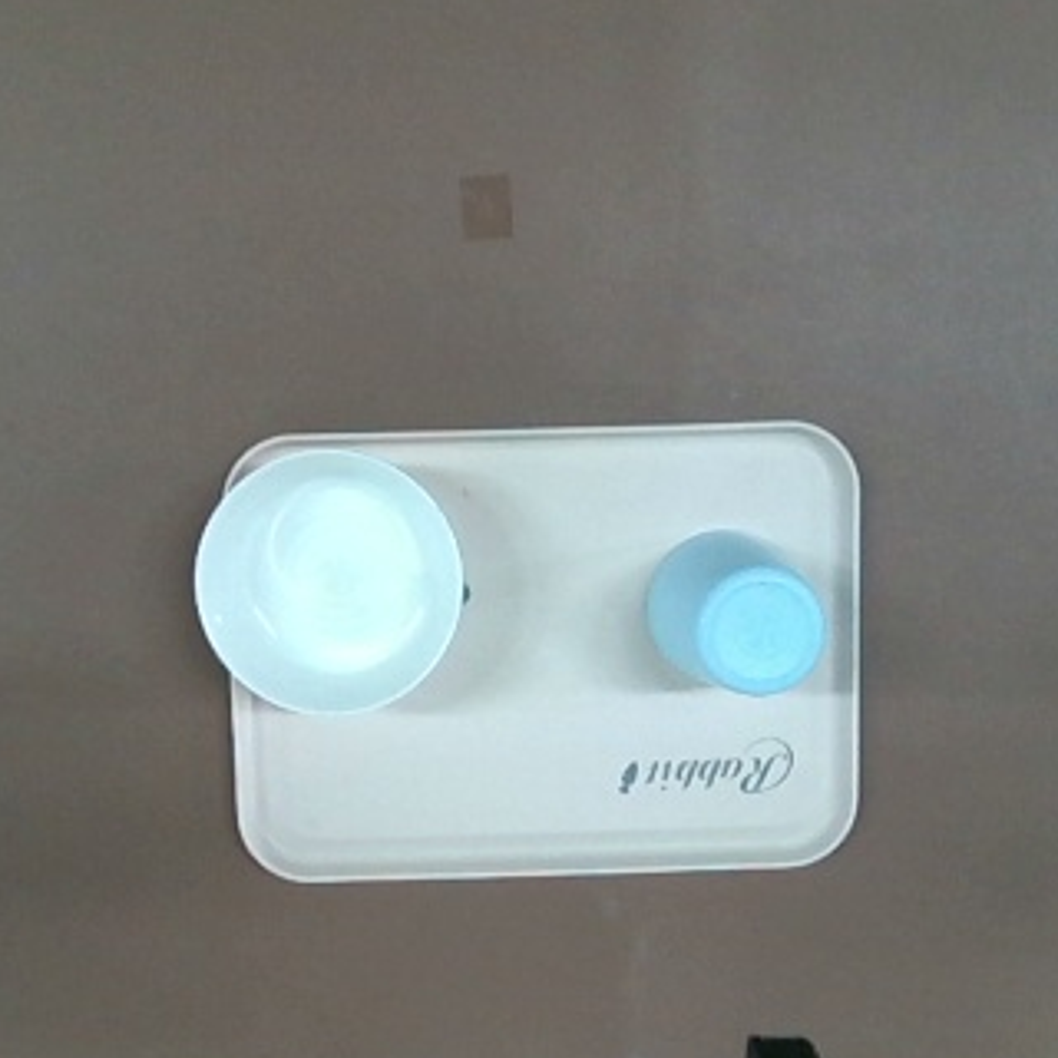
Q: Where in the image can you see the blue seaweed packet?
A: This photo doesn't show any blue seaweed packet.
Q: Where in the image do you see the tray, and how far from the camera (in inches)?
A: (547,795), 25.1 inches
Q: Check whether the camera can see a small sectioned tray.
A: No
Q: The white bowl: how wide?
A: ~4.7 inches
